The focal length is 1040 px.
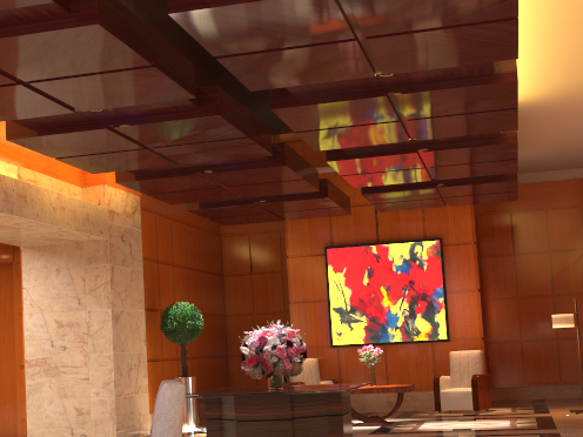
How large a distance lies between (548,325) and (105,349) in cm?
908

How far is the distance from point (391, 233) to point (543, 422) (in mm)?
4971

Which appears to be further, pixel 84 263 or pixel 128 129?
pixel 84 263

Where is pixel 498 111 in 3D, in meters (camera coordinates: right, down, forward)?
(1.98, -1.03, 10.16)

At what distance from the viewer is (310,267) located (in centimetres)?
1818

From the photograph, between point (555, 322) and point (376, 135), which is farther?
point (555, 322)

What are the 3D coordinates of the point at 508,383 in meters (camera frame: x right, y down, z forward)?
(3.97, 3.04, 19.40)

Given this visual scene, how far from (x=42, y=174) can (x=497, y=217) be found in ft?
32.1

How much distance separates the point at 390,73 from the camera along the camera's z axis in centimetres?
850

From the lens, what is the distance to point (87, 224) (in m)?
13.3

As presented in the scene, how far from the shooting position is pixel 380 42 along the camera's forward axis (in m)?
7.63

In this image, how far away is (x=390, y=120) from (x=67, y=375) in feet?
20.4

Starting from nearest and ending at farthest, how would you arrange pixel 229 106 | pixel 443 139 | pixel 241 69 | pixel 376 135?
pixel 241 69
pixel 229 106
pixel 376 135
pixel 443 139

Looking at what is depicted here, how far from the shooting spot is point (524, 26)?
10.6 m

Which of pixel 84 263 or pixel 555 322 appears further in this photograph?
pixel 555 322

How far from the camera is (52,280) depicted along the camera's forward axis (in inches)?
555

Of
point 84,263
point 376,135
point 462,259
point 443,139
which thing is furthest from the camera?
point 462,259

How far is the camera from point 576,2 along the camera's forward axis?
9.94m

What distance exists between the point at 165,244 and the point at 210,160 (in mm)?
5869

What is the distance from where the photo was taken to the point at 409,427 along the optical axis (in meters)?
14.2

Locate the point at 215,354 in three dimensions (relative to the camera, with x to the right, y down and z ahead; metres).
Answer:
(-1.45, 2.59, 19.75)

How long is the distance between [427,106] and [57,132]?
3506 mm

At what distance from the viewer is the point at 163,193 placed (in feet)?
45.4
